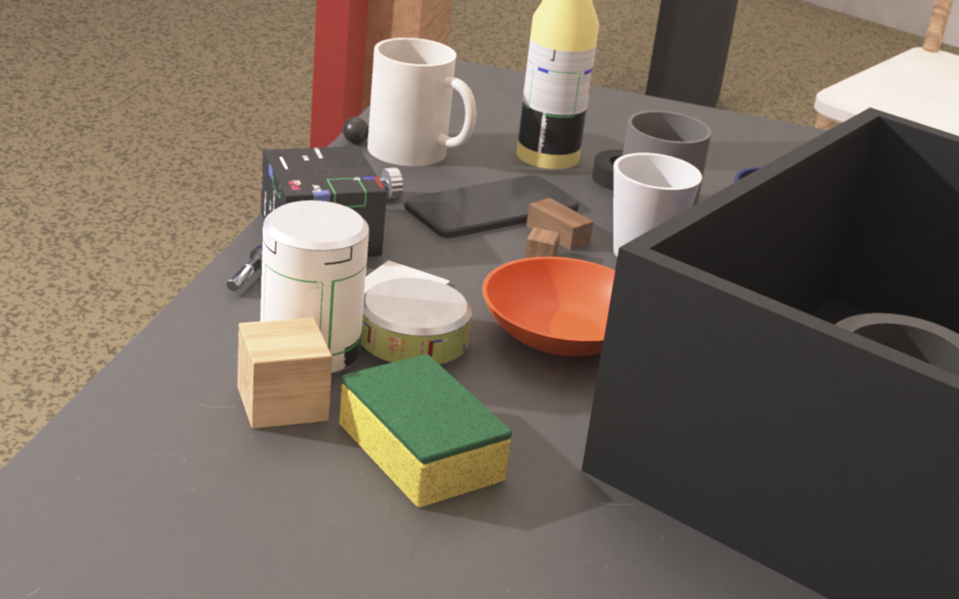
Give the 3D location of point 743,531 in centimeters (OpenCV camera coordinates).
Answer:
(16.6, 14.6, 88.5)

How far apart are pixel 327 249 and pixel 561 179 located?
0.458 metres

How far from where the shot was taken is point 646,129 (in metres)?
1.329

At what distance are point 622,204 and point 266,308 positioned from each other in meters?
0.352

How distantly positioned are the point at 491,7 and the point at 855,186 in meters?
2.900

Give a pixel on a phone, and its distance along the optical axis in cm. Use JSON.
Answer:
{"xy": [483, 205], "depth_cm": 128.8}

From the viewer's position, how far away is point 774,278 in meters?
1.075

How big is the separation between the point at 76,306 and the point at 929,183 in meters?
1.552

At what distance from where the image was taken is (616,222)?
1.228 meters

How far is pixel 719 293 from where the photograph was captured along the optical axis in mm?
836

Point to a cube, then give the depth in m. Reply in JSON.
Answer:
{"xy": [284, 372], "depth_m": 0.942}

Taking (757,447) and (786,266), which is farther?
(786,266)

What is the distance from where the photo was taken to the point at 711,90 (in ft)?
10.637

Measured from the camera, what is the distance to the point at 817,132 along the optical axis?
1.564 meters

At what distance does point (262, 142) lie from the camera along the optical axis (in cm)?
295.1

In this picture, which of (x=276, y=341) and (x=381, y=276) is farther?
(x=381, y=276)

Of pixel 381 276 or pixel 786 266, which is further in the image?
pixel 381 276

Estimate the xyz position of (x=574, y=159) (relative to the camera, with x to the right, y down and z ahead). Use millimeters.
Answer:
(95, -140, 1407)

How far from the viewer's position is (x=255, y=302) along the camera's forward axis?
43.59 inches
